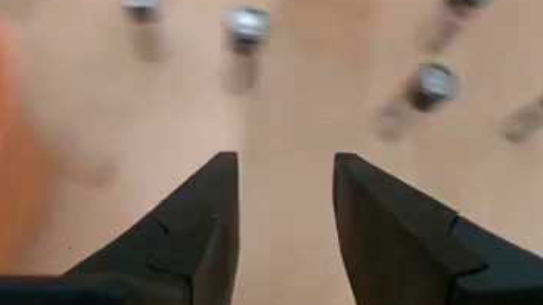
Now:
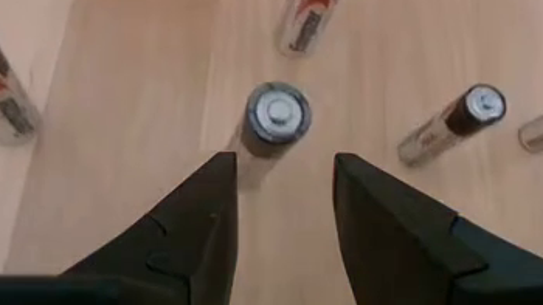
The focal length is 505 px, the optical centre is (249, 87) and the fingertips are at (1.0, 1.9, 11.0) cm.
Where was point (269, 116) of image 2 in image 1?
[429, 82]
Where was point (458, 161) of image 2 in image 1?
out of view
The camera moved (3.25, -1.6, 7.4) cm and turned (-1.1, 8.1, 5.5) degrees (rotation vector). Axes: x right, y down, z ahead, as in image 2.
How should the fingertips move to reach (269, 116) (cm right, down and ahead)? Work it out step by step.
In image 1: (429, 82)
Lens distortion: small
With the camera's turn undone = (429, 82) rotated by (1.1, -8.1, -5.5) degrees = (350, 59)
Disparity in x = 350 - 269 = 81 px
Pixels from centre = 350 - 249 = 101 px
Depth = (focal length * move right - pixels from centre * move ahead) / disparity = (505 * 3.25 - 101 * 7.4) / 81 = (1641.25 - 747.4) / 81 = 893.85 / 81 = 11.0 cm
Right of the camera = (x - centre x) * depth / focal length = (269 - 249) * 11.0 / 505 = 0.4 cm
Down from the camera = (y - centre y) * depth / focal length = (116 - 87) * 11.0 / 505 = 0.6 cm
From the fingertips = (right, down, depth) - fingertips = (0.4, 0.6, 11.0) - (1.0, 1.9, 11.0) = (-0.6, -1.3, 0.0) cm
Is that point where the fingertips would close? maybe
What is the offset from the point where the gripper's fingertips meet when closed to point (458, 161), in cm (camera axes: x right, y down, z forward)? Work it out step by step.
In image 1: out of view, so can't triangulate
Estimated depth ≈ 15.9 cm
Right of the camera = (x - centre x) * depth / focal length = (458 - 249) * 15.9 / 505 = 6.6 cm
Down from the camera = (y - centre y) * depth / focal length = (161 - 87) * 15.9 / 505 = 2.3 cm
From the fingertips = (right, down, depth) - fingertips = (6.6, 2.3, 15.9) - (1.0, 1.9, 11.0) = (5.6, 0.4, 4.9) cm
Is that point where the fingertips would close? no
